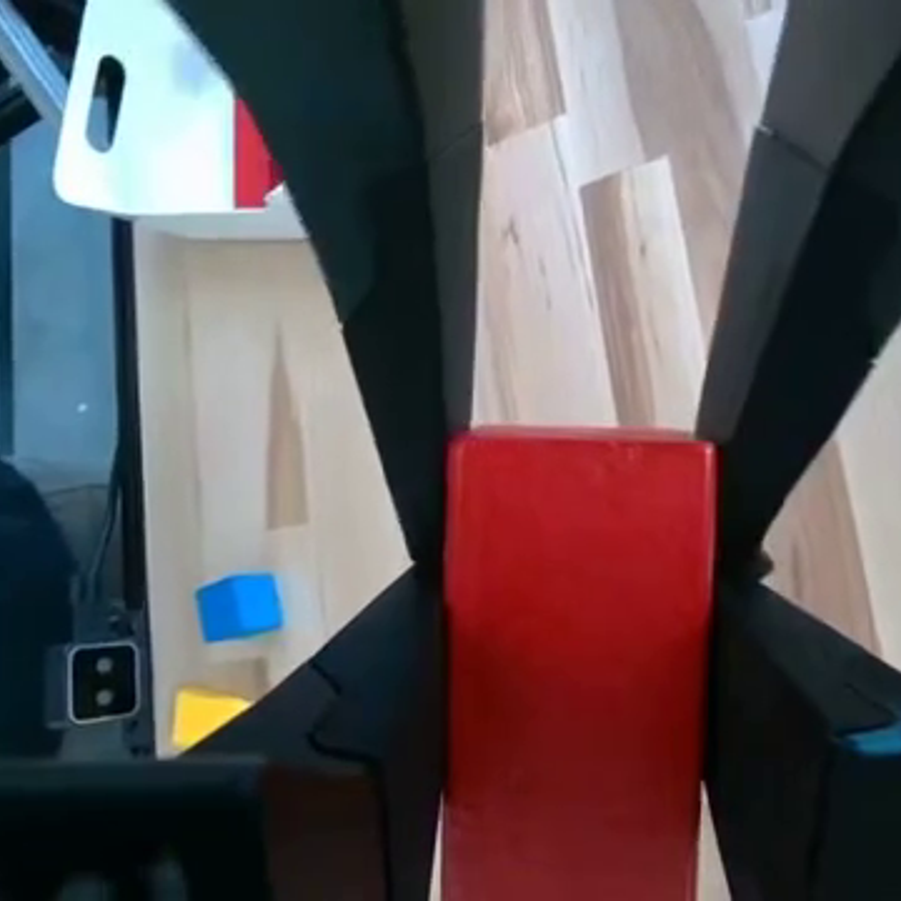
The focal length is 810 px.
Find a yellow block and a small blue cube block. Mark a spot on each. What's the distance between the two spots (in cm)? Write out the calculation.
Yellow block: at (203, 709), depth ≈ 45.3 cm
Small blue cube block: at (239, 601), depth ≈ 43.0 cm
Offset in the image plane ≈ 7.0 cm
Depth offset = 45.3 − 43.0 = 2.3 cm
Straight-line distance = √(offset in the image plane² + depth offset²) = √(7.0² + 2.3²) = 7.4 cm
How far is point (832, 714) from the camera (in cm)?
6.4
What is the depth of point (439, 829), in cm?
8.9
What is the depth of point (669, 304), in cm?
36.1
